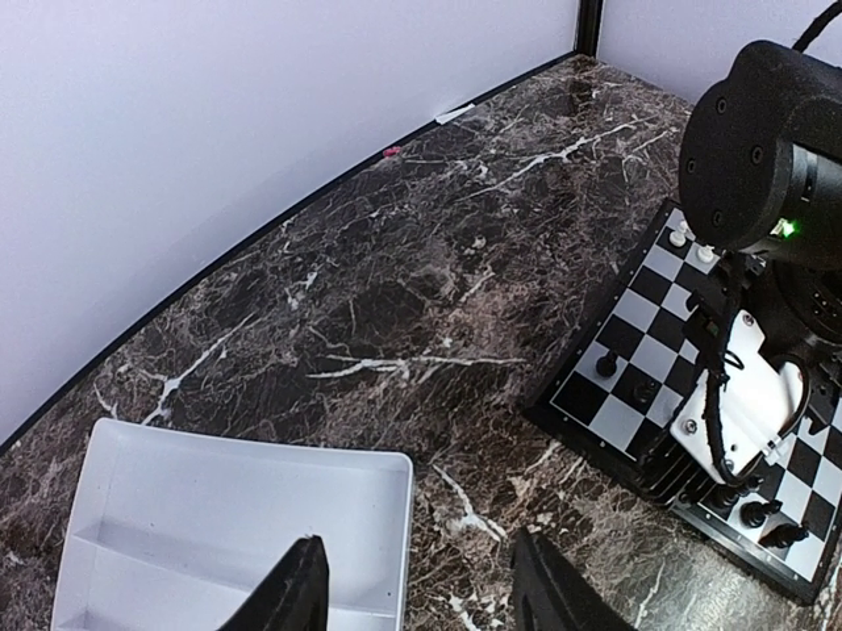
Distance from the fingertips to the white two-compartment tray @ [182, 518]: 28.4cm.
